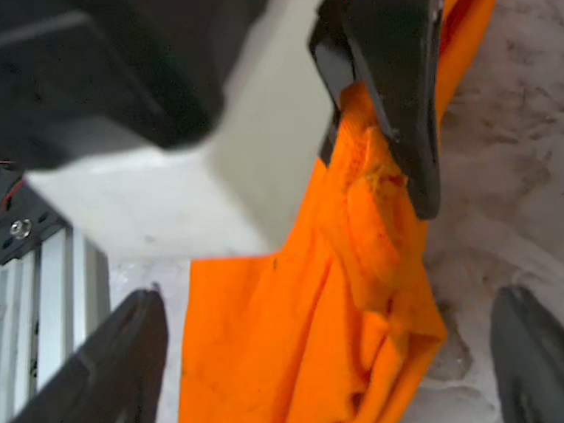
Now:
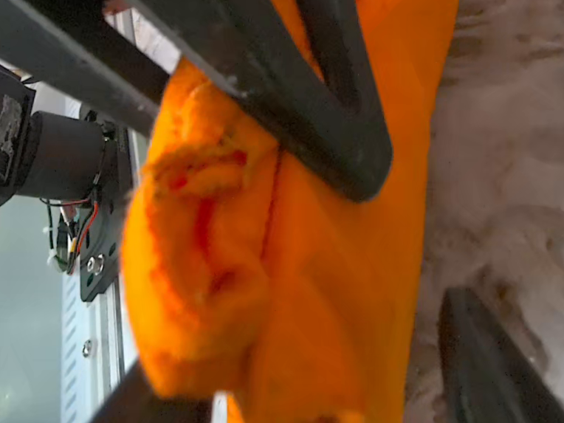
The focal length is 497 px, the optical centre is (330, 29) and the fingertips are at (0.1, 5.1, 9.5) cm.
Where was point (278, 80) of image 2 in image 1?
[418, 136]
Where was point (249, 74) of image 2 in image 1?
[409, 132]
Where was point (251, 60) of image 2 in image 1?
[410, 121]
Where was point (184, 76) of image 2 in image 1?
[359, 117]
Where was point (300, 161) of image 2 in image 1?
[407, 188]
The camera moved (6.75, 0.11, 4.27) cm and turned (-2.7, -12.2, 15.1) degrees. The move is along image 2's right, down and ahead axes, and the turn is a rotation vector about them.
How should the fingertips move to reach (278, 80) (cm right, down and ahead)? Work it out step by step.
Same point in image 1: (418, 136)
Lens distortion: small
Without the rotation = (418, 136) rotated by (2.7, 12.2, -15.1) degrees = (555, 76)
Parallax in x = 555 - 278 = 277 px
Pixels from centre = 555 - 330 = 225 px
Depth = (focal length * move right - pixels from centre * move ahead) / parallax = (497 * 6.75 - 225 * 4.27) / 277 = (3354.75 - 960.75) / 277 = 2394 / 277 = 8.6 cm
Right of the camera = (x - centre x) * depth / focal length = (278 - 330) * 8.6 / 497 = -0.9 cm
Down from the camera = (y - centre y) * depth / focal length = (80 - 29) * 8.6 / 497 = 0.9 cm
From the fingertips = (right, down, depth) - fingertips = (-0.9, 0.9, 8.6) - (0.1, 5.1, 9.5) = (-1.0, -4.2, -0.9) cm
Between the fingers? no
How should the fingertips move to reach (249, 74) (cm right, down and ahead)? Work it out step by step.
Same point in image 1: (409, 132)
Lens distortion: small
Without the rotation = (409, 132) rotated by (2.7, 12.2, -15.1) degrees = (544, 74)
Parallax in x = 544 - 249 = 295 px
Pixels from centre = 544 - 330 = 214 px
Depth = (focal length * move right - pixels from centre * move ahead) / parallax = (497 * 6.75 - 214 * 4.27) / 295 = (3354.75 - 913.78) / 295 = 2440.97 / 295 = 8.3 cm
Right of the camera = (x - centre x) * depth / focal length = (249 - 330) * 8.3 / 497 = -1.4 cm
Down from the camera = (y - centre y) * depth / focal length = (74 - 29) * 8.3 / 497 = 0.8 cm
From the fingertips = (right, down, depth) - fingertips = (-1.4, 0.8, 8.3) - (0.1, 5.1, 9.5) = (-1.5, -4.3, -1.2) cm
Between the fingers? no
